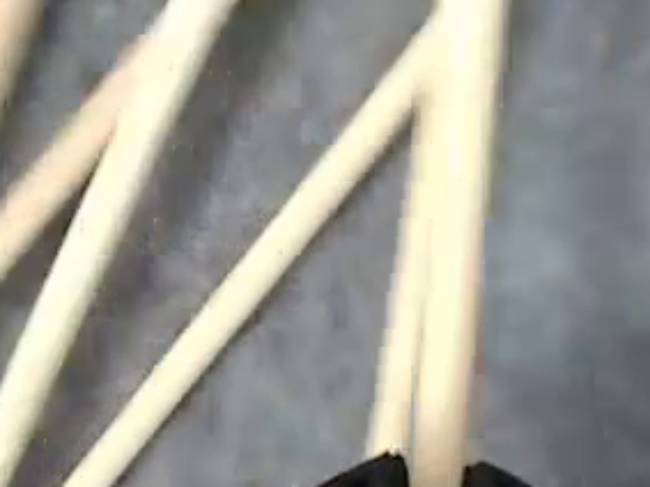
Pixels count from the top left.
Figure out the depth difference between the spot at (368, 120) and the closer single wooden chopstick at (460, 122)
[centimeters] 3.0
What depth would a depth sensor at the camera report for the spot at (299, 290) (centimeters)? 15.7
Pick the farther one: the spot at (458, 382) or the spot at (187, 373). spot at (187, 373)
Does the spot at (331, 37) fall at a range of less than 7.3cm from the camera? Nope.
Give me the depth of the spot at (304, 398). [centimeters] 16.1
